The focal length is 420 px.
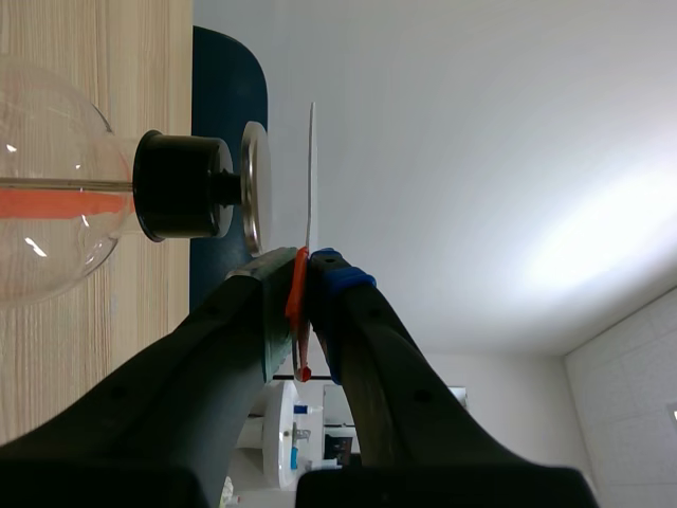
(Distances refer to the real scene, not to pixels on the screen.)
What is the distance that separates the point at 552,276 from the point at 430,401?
193.6cm

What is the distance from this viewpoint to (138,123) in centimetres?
38.1

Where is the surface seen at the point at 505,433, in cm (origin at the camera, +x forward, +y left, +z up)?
(235.8, -92.0, -104.6)

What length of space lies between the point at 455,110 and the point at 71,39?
39.04 inches

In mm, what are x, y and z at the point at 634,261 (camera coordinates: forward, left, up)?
(1669, -1181, -42)

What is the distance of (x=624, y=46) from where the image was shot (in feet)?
3.132

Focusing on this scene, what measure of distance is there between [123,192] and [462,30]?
3.280ft

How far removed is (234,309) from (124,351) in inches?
13.45

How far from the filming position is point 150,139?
136 millimetres

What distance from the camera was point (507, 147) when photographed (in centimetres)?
121.2

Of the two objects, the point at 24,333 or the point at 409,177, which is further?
the point at 409,177

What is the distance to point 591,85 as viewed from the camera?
1.039 metres

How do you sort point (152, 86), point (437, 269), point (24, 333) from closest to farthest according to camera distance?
point (24, 333) → point (152, 86) → point (437, 269)

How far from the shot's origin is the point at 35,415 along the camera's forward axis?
262 mm

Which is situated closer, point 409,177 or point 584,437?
point 409,177

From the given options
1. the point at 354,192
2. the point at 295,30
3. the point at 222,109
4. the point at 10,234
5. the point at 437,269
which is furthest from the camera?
the point at 437,269

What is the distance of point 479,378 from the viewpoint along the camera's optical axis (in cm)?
250.9

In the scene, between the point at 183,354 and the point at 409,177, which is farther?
the point at 409,177

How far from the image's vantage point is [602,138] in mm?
1171

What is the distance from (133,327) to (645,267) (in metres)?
1.951

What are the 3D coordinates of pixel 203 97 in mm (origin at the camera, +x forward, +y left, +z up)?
(565, 194, 211)

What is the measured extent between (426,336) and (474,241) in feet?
2.960

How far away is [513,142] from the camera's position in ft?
3.927
